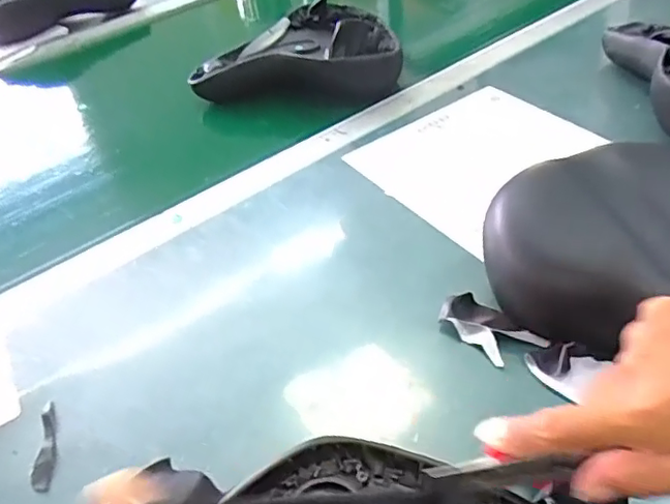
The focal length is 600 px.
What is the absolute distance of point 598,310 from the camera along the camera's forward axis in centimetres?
38.8

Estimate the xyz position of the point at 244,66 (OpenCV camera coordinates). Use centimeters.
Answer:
(-10.5, -21.5, 69.6)

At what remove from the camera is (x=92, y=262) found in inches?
21.28

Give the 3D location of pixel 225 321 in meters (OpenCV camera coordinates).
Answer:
(-0.086, 0.055, 0.480)

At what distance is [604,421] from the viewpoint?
0.790ft

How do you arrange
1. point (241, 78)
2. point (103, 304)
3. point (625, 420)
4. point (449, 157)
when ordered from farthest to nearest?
point (241, 78), point (449, 157), point (103, 304), point (625, 420)

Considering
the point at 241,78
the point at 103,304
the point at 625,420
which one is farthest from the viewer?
the point at 241,78

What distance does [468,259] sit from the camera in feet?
1.580

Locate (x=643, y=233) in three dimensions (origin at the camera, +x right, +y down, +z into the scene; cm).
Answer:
(21.0, -1.3, 40.4)

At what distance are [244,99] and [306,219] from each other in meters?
0.260

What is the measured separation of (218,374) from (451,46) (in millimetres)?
1317

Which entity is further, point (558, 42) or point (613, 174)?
point (558, 42)

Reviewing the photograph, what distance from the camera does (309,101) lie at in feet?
2.356

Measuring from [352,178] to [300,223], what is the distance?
0.074 m

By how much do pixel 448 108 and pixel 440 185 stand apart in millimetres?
116

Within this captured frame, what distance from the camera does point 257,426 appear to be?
1.314 feet

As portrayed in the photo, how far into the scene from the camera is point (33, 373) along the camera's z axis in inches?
17.90

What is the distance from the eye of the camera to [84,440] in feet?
1.332

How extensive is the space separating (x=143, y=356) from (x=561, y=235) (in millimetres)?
317

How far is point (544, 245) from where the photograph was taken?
0.407 meters

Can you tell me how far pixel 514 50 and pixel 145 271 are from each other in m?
0.537

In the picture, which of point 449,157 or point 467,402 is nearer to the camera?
point 467,402

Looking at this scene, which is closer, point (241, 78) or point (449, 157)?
point (449, 157)
